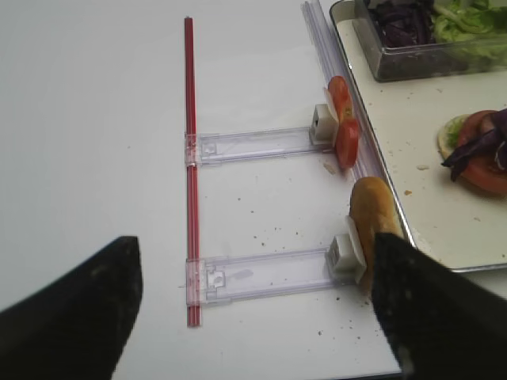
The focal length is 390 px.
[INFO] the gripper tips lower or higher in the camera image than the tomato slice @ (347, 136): lower
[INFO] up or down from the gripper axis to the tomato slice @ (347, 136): down
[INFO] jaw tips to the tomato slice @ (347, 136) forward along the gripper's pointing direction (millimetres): 234
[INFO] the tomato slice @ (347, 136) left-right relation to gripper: right
